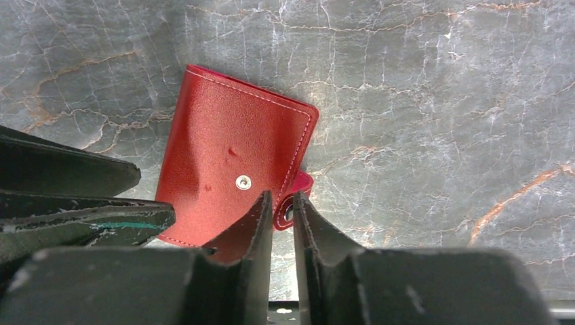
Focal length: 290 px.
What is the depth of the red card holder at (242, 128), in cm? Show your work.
Real size ≈ 8.8 cm
Opposite edges: (165, 150), (310, 185)
Size in pixels = √((310 - 165)² + (185 - 150)²) = 149 px
Distance from the camera = focal length × real size / size in pixels = 290 × 8.8 / 149 = 17.1 cm
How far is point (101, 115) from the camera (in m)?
0.170
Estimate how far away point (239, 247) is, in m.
0.078
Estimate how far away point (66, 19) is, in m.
0.153
